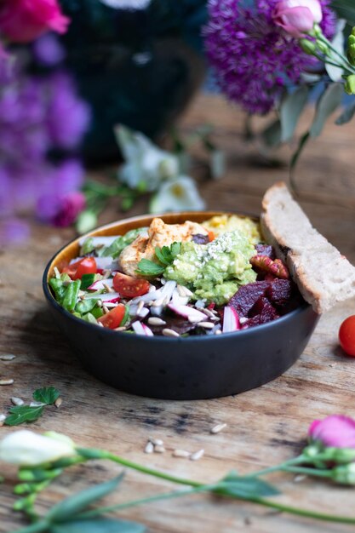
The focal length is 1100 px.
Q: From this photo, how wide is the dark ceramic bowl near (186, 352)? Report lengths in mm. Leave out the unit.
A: 153
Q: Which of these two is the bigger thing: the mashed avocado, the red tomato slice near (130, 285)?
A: mashed avocado
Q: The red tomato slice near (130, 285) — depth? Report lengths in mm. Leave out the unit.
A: 738
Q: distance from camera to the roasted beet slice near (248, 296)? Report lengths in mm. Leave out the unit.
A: 715
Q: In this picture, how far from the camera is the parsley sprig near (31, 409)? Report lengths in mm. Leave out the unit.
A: 715
